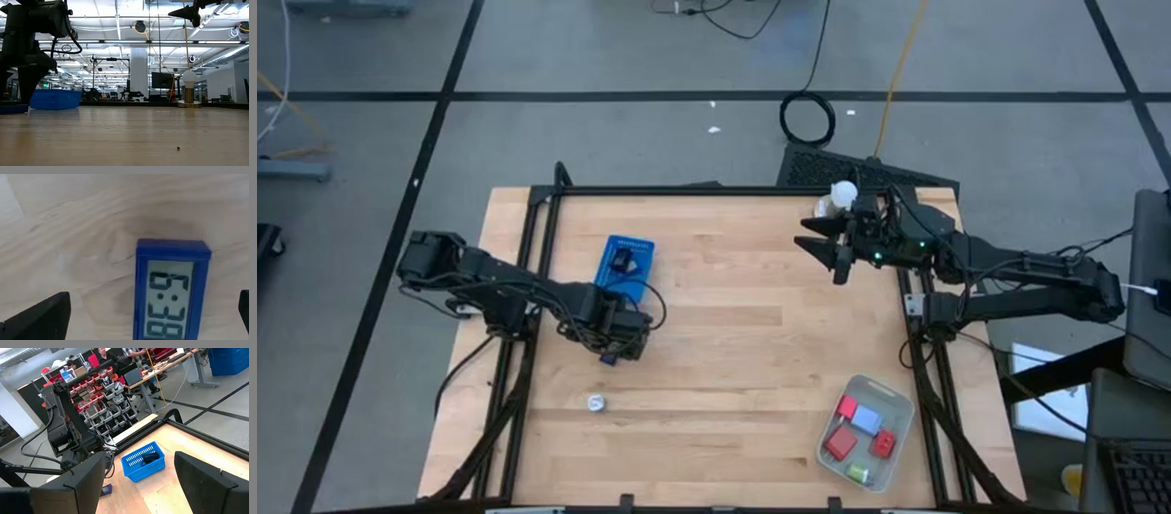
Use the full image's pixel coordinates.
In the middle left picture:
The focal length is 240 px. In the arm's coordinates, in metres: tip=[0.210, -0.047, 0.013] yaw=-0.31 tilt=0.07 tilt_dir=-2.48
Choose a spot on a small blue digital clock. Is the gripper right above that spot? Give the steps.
Small blue digital clock: at (170, 300)
Going straight down, the gripper lands at: (152, 279)
Offset right in the image ≈ 0.010 m
Offset up in the image ≈ -0.012 m
Image right, in the arm's axes = (cos(yaw), sin(yaw)) = (cos(-0.31), sin(-0.31)) = (0.952, -0.305)
Image up, in the arm's axes = (-sin(yaw), cos(yaw)) = (0.305, 0.952)
Move = offset right · image right + offset up · image up = 0.010 · (0.952, -0.305) + (-0.012) · (0.305, 0.952) = (0.006, -0.014) m
New position = tip + move = (0.210, -0.047) + (0.006, -0.014) = (0.216, -0.061) m
Distance to move = √(0.006² + (-0.014)²) = 0.015 m
Lined up (within 0.02 m)? 0.015 < 0.02, so yes
